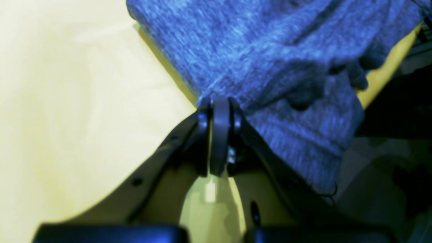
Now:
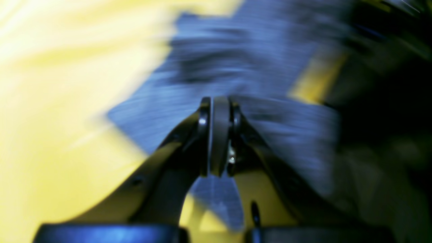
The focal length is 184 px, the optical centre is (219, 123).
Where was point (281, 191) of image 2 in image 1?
on the gripper
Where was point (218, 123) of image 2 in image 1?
moved
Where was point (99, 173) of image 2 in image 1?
[120, 89]
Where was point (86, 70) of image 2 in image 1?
out of view
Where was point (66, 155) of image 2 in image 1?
[74, 52]
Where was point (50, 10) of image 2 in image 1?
out of view
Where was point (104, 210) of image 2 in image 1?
on the gripper
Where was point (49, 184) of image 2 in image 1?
[47, 87]
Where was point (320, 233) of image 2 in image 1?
on the gripper
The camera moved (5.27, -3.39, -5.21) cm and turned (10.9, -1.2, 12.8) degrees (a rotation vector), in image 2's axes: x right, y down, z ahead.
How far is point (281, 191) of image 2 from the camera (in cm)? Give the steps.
Same point in image 1: it moves with the camera, so can't triangulate
Estimated depth ≈ 5.7 cm
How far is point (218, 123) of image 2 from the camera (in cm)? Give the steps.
Same point in image 1: it moved, so can't triangulate
Estimated depth ≈ 9.7 cm
